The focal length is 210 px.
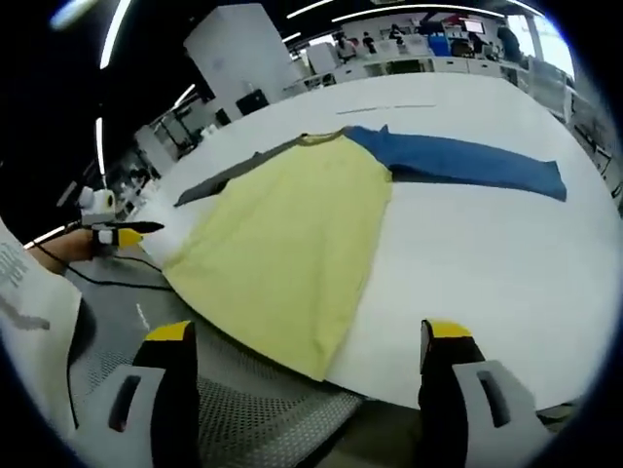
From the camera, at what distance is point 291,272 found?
0.218 meters

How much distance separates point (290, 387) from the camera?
0.138 meters

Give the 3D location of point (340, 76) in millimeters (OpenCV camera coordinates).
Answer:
(374, -1814, 1843)

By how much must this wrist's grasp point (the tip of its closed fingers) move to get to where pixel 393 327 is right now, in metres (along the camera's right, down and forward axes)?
(0.056, 0.017, 0.012)

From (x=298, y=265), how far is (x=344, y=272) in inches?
2.13

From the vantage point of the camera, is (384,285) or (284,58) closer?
(384,285)

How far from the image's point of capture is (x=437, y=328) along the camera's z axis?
7.5cm

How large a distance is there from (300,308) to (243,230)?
17.1cm

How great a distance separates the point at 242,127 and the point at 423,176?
1065 millimetres

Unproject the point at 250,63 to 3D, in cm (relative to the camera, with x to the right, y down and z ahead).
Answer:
(-80.1, -239.6, 208.0)

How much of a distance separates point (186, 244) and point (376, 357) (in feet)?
1.246

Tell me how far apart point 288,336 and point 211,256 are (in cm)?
19.5

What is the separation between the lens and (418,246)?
0.578 feet

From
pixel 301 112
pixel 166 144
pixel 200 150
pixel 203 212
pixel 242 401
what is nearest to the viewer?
pixel 242 401

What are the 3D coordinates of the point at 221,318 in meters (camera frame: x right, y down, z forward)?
(-0.100, 0.097, 0.211)

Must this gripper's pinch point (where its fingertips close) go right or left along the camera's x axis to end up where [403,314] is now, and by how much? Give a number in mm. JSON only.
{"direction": "right", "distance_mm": 65}

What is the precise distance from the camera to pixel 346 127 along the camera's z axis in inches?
15.63

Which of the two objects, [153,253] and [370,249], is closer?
[370,249]

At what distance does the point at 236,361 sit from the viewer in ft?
0.570

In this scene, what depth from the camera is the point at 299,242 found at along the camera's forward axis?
243 mm

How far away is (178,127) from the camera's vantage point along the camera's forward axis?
4.998 meters

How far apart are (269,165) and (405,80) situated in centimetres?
70.3

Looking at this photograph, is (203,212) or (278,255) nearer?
(278,255)

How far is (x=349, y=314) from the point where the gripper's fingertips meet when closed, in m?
0.040

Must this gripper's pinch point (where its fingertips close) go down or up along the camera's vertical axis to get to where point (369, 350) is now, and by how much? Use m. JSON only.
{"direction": "down", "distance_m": 0.033}

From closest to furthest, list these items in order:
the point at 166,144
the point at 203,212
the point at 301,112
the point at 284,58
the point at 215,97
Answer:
1. the point at 203,212
2. the point at 301,112
3. the point at 284,58
4. the point at 215,97
5. the point at 166,144

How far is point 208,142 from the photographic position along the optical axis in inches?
47.84
